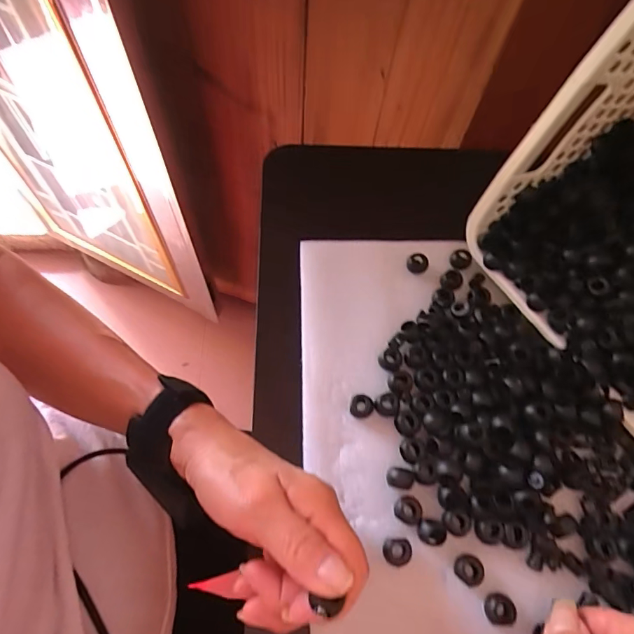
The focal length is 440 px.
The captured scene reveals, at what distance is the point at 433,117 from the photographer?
524mm

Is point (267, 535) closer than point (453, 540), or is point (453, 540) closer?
point (267, 535)

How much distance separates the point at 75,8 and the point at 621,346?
0.60 meters

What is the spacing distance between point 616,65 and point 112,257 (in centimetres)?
105.3

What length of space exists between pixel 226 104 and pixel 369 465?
1.758ft

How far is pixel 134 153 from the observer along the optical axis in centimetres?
65.4

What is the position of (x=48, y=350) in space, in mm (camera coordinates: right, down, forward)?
(-179, 23, 294)

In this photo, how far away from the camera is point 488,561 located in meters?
0.28

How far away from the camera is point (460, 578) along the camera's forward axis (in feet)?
0.89

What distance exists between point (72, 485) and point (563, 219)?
0.42 meters

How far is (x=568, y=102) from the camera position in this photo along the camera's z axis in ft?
0.89

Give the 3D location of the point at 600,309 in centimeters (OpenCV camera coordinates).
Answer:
(20.8, -0.5, 32.3)

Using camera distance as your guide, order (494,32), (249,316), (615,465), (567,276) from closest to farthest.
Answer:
(615,465)
(567,276)
(494,32)
(249,316)

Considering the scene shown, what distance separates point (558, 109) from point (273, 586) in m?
0.33

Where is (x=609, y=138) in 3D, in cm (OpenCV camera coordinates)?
(21.2, -12.9, 32.0)

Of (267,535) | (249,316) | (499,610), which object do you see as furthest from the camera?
(249,316)

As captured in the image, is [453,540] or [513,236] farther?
[513,236]

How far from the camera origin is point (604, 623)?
218mm

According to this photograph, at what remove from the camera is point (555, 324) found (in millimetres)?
334

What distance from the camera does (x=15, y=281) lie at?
30.5 centimetres

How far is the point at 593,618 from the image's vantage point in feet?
0.73

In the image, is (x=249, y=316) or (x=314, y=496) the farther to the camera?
(x=249, y=316)

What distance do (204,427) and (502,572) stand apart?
206 millimetres
